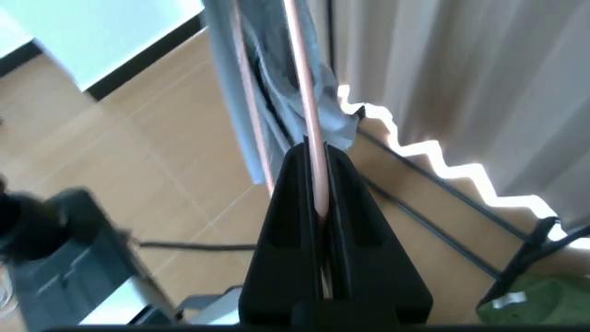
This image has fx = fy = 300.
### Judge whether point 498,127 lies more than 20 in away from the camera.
yep

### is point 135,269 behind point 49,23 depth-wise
nope

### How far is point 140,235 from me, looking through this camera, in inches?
45.7 in

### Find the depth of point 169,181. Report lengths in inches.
49.5 in

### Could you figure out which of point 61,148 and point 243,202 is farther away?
point 61,148

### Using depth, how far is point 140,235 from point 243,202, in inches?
16.9 in

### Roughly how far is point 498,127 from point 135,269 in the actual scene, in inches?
36.2 in

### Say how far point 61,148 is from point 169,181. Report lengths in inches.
26.8 in

